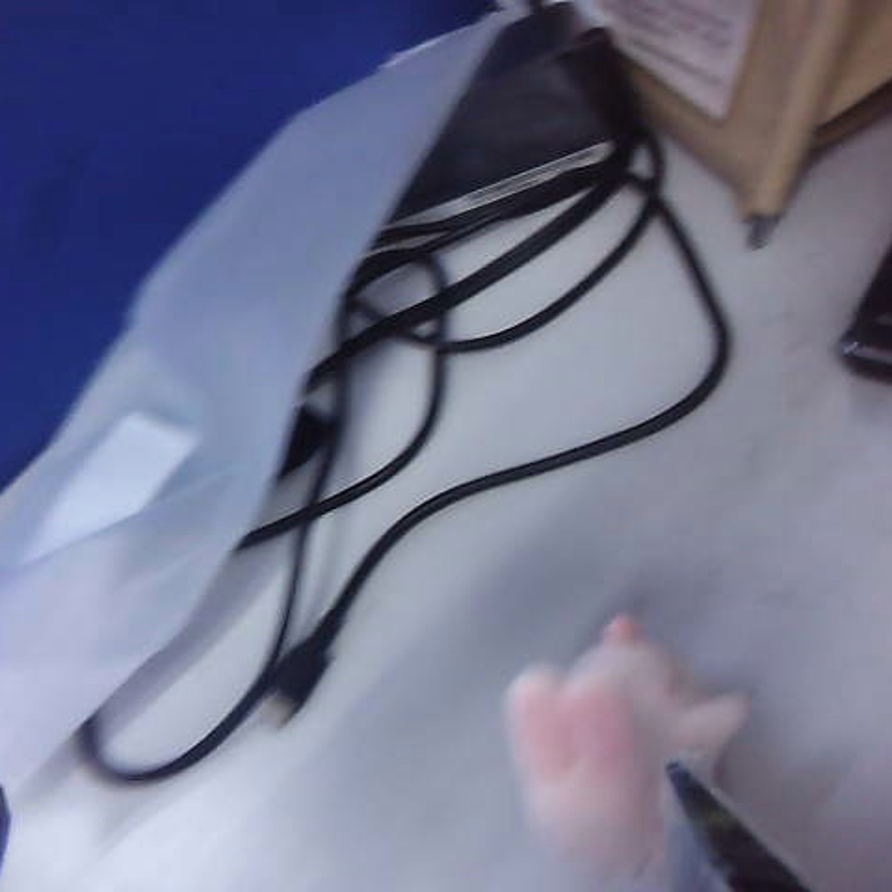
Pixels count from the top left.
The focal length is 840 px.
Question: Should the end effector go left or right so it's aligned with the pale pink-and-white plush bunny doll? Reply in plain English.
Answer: The answer is right.

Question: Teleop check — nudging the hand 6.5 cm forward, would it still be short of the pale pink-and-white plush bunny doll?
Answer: no

